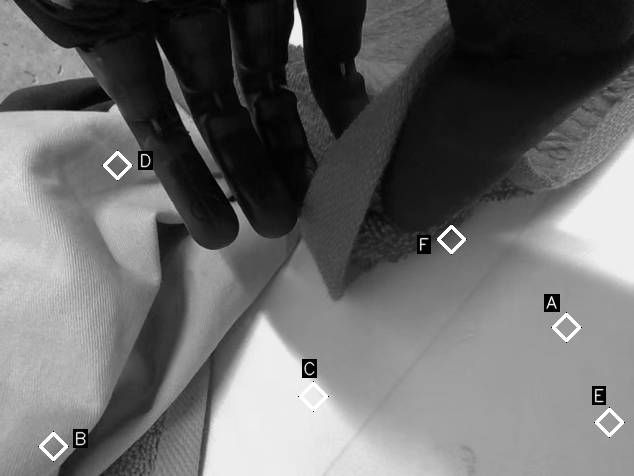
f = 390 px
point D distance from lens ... 0.154 m.
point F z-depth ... 0.133 m.
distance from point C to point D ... 0.116 m.
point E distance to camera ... 0.083 m.
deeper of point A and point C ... Point C.
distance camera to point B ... 0.105 m.
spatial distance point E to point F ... 0.066 m.
